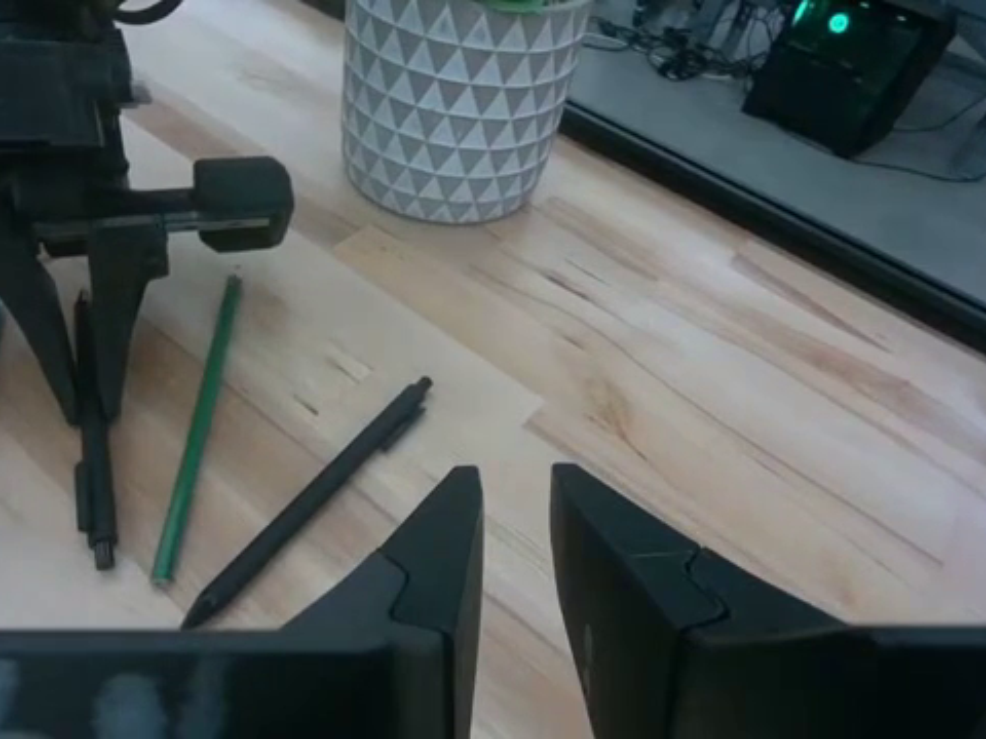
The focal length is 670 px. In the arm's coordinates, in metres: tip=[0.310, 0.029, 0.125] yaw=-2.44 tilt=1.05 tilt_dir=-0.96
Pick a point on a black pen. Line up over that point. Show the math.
Black pen: at (95, 503)
Going straight down, the gripper lands at: (407, 704)
Offset right in the image ≈ -0.120 m
Offset up in the image ≈ 0.062 m
Image right, in the arm's axes = (cos(yaw), sin(yaw)) = (cos(-2.44), sin(-2.44)) = (-0.764, -0.645)
Image up, in the arm's axes = (-sin(yaw), cos(yaw)) = (0.645, -0.764)
Move = offset right × image right + offset up × image up = -0.120 × (-0.764, -0.645) + 0.062 × (0.645, -0.764) = (0.132, 0.030) m
New position = tip + move = (0.310, 0.029) + (0.132, 0.030) = (0.442, 0.059) m
Distance to move = √(0.132² + 0.030²) = 0.135 m
Lined up already (within 0.02 m)? 0.135 ≥ 0.02, so no
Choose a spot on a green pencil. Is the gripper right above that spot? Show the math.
Green pencil: at (187, 475)
Going straight down, the gripper lands at: (407, 704)
Offset right in the image ≈ -0.093 m
Offset up in the image ≈ 0.081 m
Image right, in the arm's axes = (cos(yaw), sin(yaw)) = (cos(-2.44), sin(-2.44)) = (-0.764, -0.645)
Image up, in the arm's axes = (-sin(yaw), cos(yaw)) = (0.645, -0.764)
Move = offset right × image right + offset up × image up = -0.093 × (-0.764, -0.645) + 0.081 × (0.645, -0.764) = (0.123, -0.002) m
New position = tip + move = (0.310, 0.029) + (0.123, -0.002) = (0.433, 0.027) m
Distance to move = √(0.123² + (-0.002)²) = 0.123 m
Lined up (within 0.02 m)? 0.123 ≥ 0.02, so no
